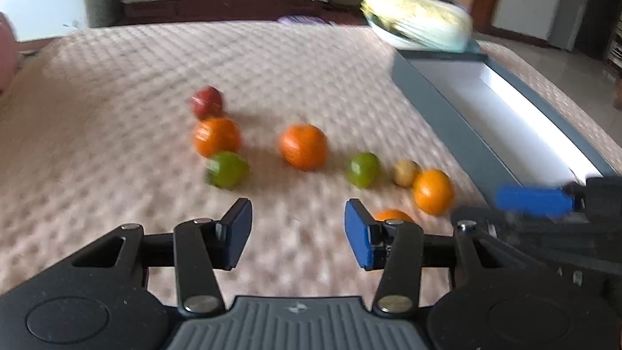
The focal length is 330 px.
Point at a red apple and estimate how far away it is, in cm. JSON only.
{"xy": [208, 105], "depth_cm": 29.5}
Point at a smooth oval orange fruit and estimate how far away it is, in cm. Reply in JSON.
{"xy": [432, 190], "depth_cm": 22.8}
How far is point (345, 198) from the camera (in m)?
0.25
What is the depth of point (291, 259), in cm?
20.0
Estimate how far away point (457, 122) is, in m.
0.28
